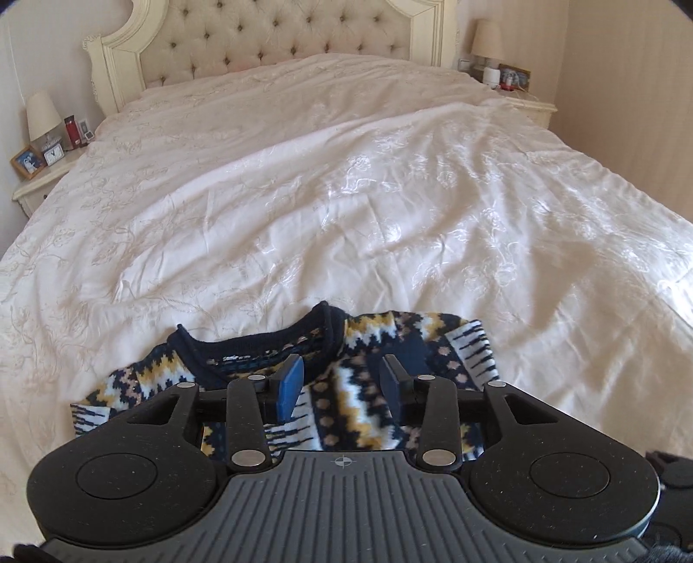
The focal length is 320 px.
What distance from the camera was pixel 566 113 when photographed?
57.61 inches

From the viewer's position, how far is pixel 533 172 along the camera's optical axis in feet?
1.92

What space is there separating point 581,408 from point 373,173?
1.642 feet

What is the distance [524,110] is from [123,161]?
1.74 m

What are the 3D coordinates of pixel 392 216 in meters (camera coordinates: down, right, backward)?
(-0.106, 0.069, -0.461)

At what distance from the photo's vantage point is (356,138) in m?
0.68

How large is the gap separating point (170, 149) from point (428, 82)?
941 mm

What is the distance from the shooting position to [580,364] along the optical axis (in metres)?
0.29

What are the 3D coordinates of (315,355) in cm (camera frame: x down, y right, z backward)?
(6.6, -2.9, -31.7)

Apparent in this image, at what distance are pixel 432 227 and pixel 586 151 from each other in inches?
70.73

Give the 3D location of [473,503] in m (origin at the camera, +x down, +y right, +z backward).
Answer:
(0.040, 0.024, -0.047)

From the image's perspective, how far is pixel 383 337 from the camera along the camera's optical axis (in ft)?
1.09

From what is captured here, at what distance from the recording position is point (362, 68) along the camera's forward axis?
3.343ft

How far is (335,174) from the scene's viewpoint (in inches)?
21.07

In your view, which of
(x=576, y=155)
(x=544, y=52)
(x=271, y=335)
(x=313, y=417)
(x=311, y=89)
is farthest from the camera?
(x=544, y=52)

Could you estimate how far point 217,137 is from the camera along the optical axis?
75.7 cm

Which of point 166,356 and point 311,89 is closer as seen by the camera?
point 166,356

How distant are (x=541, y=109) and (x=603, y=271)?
1532mm

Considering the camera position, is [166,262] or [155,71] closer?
[166,262]

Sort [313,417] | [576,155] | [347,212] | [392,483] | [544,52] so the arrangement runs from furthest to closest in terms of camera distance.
[544,52] → [576,155] → [347,212] → [313,417] → [392,483]

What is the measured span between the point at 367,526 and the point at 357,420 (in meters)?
0.24

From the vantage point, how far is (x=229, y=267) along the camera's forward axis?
0.40 m

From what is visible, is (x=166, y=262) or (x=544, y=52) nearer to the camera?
(x=166, y=262)
